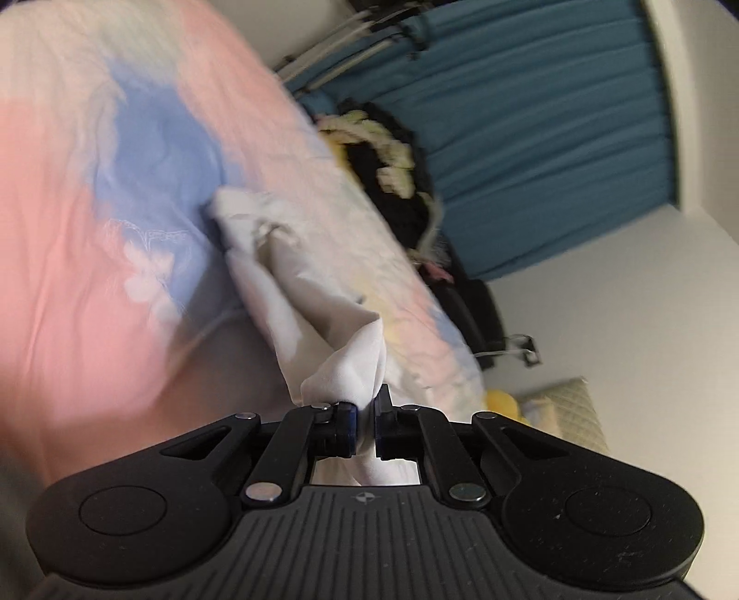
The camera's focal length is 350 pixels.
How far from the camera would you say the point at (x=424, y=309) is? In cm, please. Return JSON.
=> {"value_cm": 92.6}
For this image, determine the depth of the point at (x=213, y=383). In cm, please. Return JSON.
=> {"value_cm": 27.1}
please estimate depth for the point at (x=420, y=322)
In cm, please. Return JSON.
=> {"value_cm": 85.7}
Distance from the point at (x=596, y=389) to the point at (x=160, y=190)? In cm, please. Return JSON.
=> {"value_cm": 182.1}
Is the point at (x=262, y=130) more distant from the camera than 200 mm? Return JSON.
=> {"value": true}
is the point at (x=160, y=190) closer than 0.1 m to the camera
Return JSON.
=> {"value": false}
